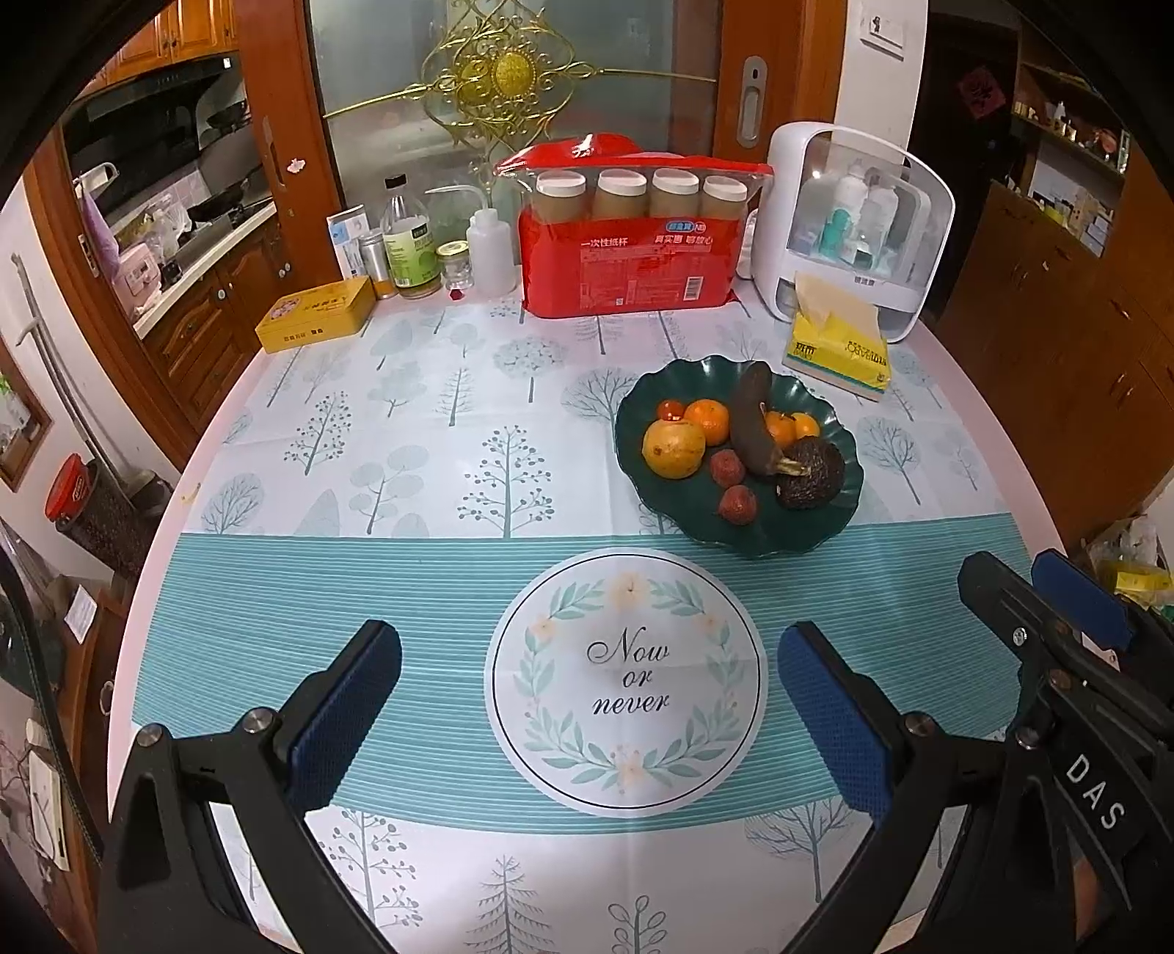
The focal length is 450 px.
As the camera sees it, how much left or right, up or down, and forward or back does the dark rough round fruit at (808,492) need to travel to get to the dark green scalloped plate at (687,501)? Give it in inches.

left: 3.9, down: 0.3, forward: 1.4

Hey, quick question: would the large yellow-orange fruit at (674,445) be narrow enough for the gripper if the fingers open to 1.1 in?

no

Image-space vertical direction needed to move the dark rough round fruit at (808,492) onto the yellow tissue pack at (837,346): up or down?

up

If we moved the yellow tissue pack instead of the camera, which way sideways would it need to go to be horizontally centred in the photo?

left

What displacement of the dark rough round fruit at (808,492), in camera-frame left/right, up/down and forward/back, would make it coincide with the large yellow-orange fruit at (674,445)? Give it in inches.

left: 4.4, up: 1.5, forward: 0.8

